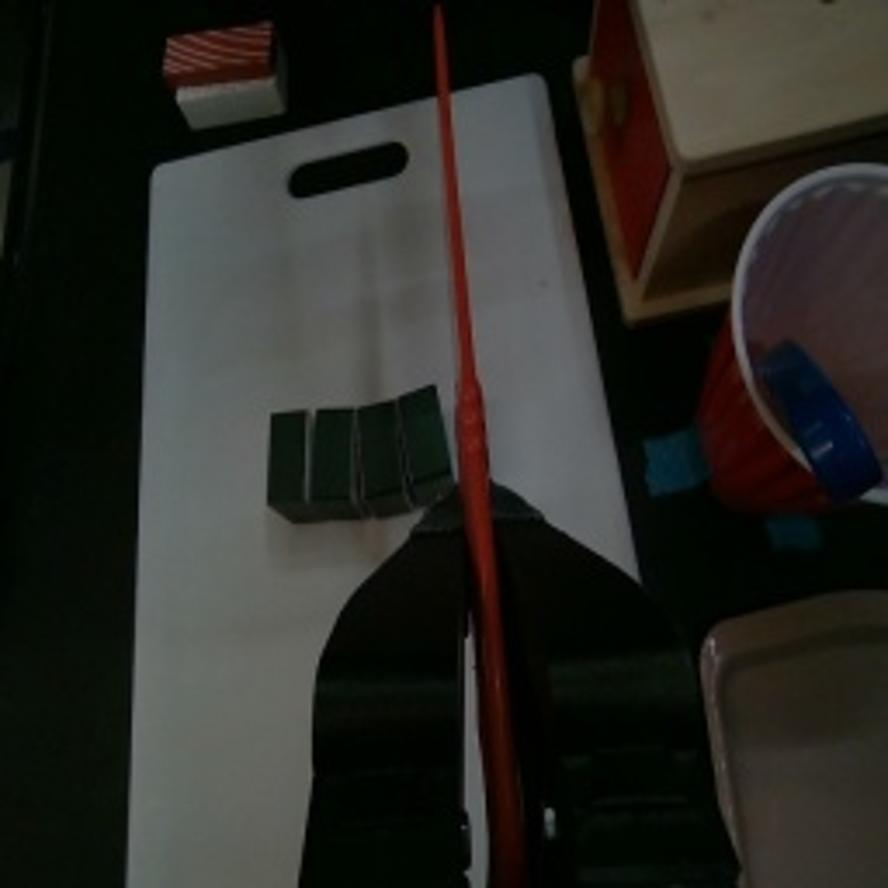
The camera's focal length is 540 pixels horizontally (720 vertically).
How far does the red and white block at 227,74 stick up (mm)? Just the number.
33
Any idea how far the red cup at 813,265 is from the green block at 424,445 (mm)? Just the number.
187
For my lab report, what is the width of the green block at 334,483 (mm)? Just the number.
24
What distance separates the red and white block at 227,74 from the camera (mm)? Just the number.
368
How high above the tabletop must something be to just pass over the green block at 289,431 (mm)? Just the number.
31
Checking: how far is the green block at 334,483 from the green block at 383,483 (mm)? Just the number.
26
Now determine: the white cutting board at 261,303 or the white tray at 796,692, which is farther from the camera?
white cutting board
